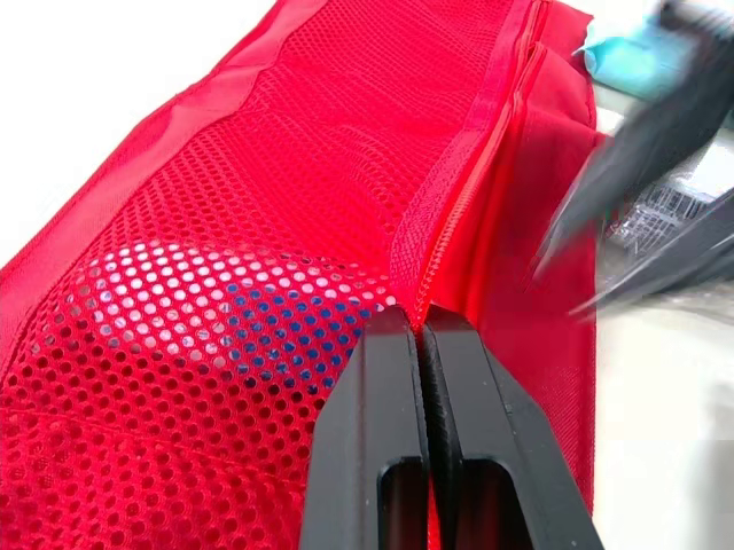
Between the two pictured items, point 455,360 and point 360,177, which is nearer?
point 455,360

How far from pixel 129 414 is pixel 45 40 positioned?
0.243m

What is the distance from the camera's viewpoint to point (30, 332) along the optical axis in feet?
0.363

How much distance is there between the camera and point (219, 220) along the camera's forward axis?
0.131 metres

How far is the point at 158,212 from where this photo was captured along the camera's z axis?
0.435ft

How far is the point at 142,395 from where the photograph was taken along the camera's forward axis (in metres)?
0.103

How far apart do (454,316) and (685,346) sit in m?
0.113

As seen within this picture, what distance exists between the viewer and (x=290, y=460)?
9.7 cm

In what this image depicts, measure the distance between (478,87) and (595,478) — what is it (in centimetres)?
16.1

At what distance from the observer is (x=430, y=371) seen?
0.071 meters

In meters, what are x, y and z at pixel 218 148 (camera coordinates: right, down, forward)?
(-0.051, -0.043, 0.152)

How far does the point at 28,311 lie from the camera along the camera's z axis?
0.385 feet

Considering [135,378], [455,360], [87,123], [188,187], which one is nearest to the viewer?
[455,360]

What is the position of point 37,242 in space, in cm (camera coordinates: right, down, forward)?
(-10.6, -1.1, 14.2)

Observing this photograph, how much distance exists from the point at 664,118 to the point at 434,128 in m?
0.080

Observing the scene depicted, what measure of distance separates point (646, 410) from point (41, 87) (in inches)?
11.26

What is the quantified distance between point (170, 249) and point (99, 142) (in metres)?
0.099

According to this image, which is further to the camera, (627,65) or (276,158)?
(627,65)

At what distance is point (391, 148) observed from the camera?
0.154 metres

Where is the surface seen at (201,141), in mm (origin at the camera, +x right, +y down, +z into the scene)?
(-58, -47, 156)

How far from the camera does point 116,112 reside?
7.91 inches

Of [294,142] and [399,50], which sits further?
[399,50]

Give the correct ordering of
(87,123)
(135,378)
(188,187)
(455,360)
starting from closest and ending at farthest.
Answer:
(455,360), (135,378), (188,187), (87,123)
